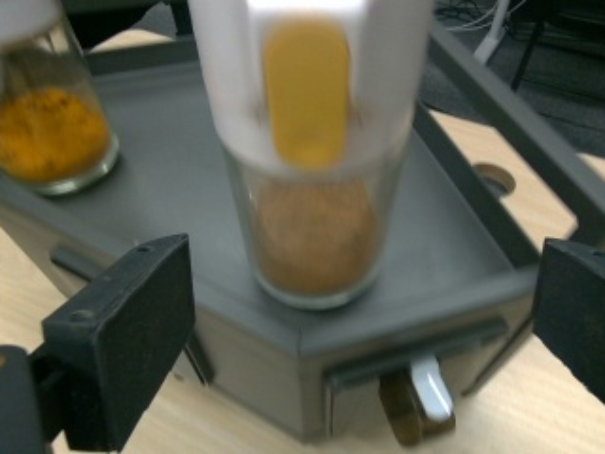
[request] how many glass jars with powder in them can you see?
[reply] There are two glass jars with powder in them.
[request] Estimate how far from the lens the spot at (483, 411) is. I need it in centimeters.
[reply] 25.9 centimetres, roughly.
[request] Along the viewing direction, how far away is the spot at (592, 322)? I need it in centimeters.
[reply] Close to 7.4 centimetres.
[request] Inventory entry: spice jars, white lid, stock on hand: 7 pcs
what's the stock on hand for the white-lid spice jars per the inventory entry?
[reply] The entry lists 7 pcs on hand.
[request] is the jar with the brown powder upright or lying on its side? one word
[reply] Upright
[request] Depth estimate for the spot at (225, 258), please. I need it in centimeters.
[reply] Its depth is about 19.5 centimetres.
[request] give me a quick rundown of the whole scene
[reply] Glass jars of orange and brown powder with white lids sit on a dark grey tray-like top of a grey unit, which rests on a light wood surface. Dark gripper jaws show at the left and right edges, and there's a silver and brown piece on the front of the unit. The background is a dark floor with some cables.
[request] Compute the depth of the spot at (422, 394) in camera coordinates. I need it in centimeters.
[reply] Maybe 15.9 centimetres.
